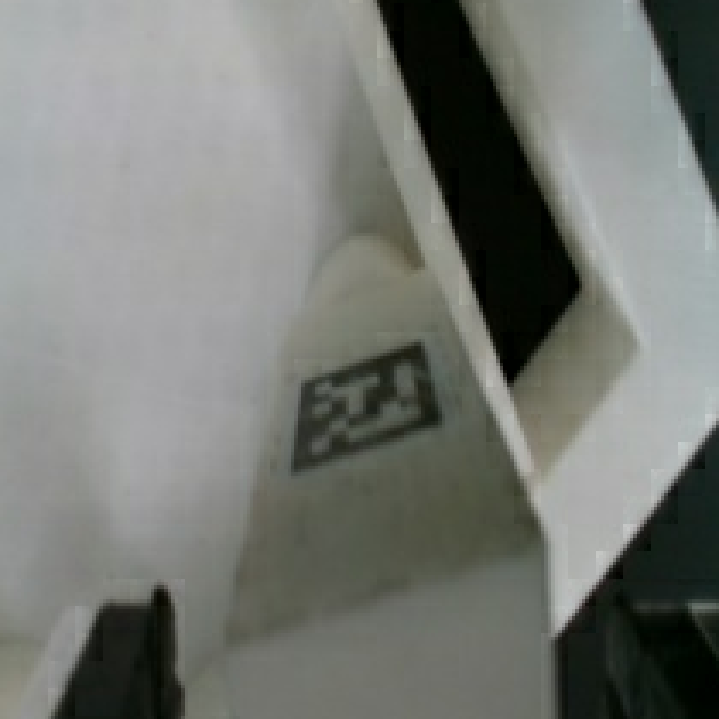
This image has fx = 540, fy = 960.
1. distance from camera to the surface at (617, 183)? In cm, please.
10.6 centimeters.
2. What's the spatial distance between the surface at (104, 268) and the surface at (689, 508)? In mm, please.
158 millimeters.
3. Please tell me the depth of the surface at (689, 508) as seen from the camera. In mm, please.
150 millimeters.
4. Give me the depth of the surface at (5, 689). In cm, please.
13.8 centimeters.
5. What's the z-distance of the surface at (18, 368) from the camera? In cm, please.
13.4 centimeters.
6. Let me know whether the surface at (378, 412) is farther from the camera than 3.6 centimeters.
Yes.
